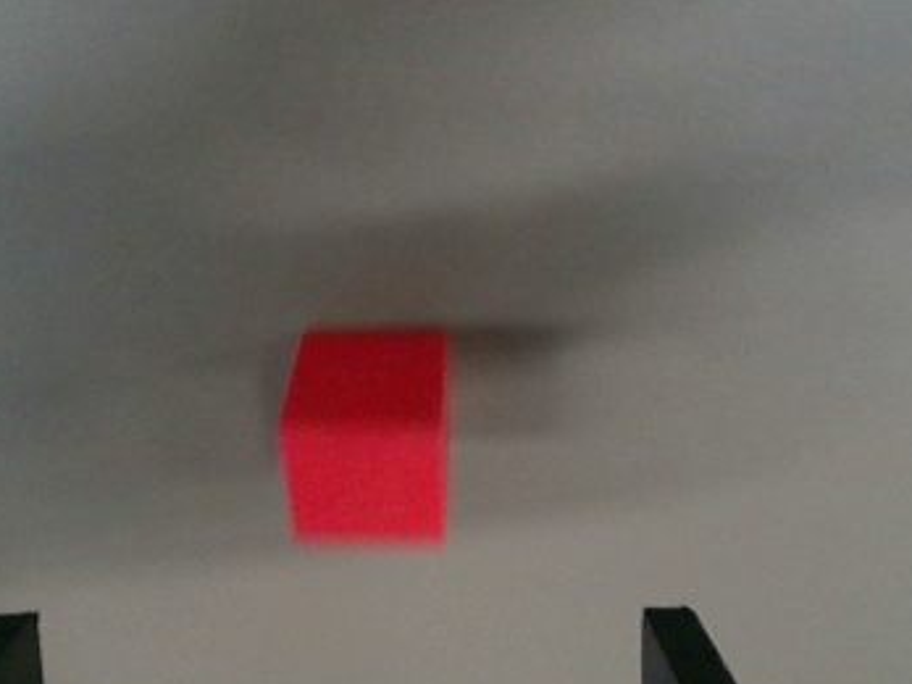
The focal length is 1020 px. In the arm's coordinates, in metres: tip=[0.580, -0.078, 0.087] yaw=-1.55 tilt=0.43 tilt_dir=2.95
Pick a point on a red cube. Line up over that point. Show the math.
Red cube: at (366, 432)
Where the gripper would land: (400, 297)
Offset right in the picture ≈ -0.004 m
Offset up in the picture ≈ -0.013 m
Picture right, in the arm's axes = (cos(yaw), sin(yaw)) = (cos(-1.55), sin(-1.55)) = (0.021, -1.000)
Picture up, in the arm's axes = (-sin(yaw), cos(yaw)) = (1.000, 0.021)
Move = offset right × picture right + offset up × picture up = -0.004 × (0.021, -1.000) + (-0.013) × (1.000, 0.021) = (-0.013, 0.004) m
Target = tip + move = (0.580, -0.078) + (-0.013, 0.004) = (0.567, -0.074) m
Distance to move = √((-0.013)² + 0.004²) = 0.014 m
Lined up before the move (within 0.02 m)? 0.014 < 0.02, so yes
